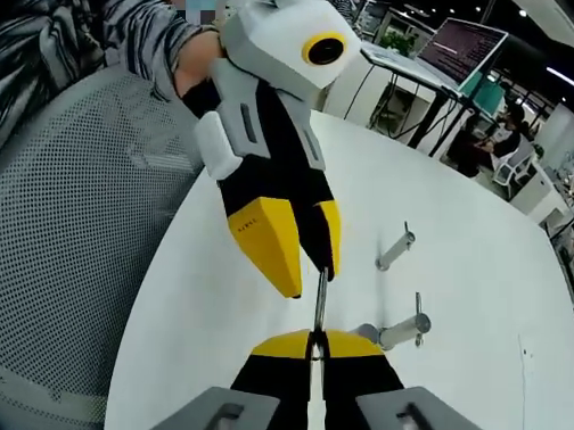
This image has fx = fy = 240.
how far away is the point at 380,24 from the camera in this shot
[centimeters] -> 272.7 cm.
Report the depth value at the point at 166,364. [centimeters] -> 15.7 cm.
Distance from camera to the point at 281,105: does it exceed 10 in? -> Nope.
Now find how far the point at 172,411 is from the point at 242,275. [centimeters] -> 14.9 cm.
